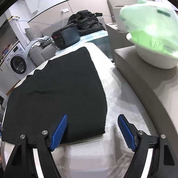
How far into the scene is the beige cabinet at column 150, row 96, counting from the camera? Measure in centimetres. 10.6 cm
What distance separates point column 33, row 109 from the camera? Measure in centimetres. 19.8 cm
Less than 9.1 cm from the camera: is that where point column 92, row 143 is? no
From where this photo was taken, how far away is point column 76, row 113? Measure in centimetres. 15.5 cm
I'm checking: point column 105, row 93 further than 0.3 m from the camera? no
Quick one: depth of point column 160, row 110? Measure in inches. 3.3 in
